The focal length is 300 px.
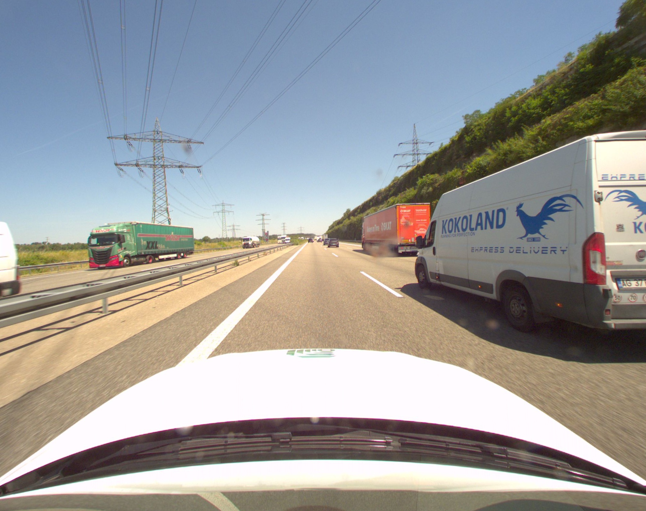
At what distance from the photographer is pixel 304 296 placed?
7.94m

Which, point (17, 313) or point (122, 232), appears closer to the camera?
point (17, 313)

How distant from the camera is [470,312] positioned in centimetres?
622

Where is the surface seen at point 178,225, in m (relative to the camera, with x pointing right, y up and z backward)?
(-17.79, 3.61, -35.36)

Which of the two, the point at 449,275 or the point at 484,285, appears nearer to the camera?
the point at 484,285

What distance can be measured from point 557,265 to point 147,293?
32.5 ft

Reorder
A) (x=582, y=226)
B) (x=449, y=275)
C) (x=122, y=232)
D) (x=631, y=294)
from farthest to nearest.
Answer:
(x=122, y=232)
(x=449, y=275)
(x=582, y=226)
(x=631, y=294)

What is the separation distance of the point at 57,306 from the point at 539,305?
754 cm

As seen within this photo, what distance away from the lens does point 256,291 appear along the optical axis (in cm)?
868

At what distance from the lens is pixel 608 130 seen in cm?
354

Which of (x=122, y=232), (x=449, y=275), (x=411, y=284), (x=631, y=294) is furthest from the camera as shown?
(x=122, y=232)

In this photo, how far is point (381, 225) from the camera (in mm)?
27797

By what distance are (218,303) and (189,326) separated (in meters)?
1.86

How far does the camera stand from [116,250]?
24.8 meters

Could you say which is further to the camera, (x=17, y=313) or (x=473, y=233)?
(x=473, y=233)

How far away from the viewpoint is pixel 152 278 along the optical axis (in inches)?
316

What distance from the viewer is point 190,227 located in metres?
38.9

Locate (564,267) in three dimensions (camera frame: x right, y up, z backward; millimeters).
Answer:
(3082, -137, -4028)

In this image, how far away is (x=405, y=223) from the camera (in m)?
21.7

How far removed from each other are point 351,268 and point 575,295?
11090 millimetres

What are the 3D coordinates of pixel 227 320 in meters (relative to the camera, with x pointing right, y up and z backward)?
(-1.83, -1.21, -5.65)

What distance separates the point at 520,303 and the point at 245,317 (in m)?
4.77

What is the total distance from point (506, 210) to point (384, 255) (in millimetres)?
20140
